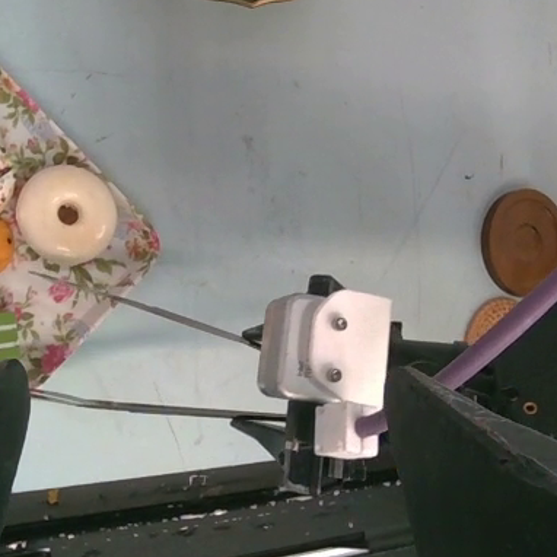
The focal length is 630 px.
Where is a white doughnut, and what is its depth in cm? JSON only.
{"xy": [67, 206], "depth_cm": 44.3}
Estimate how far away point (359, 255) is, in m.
0.563
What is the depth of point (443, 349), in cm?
30.6
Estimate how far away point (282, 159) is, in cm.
53.4
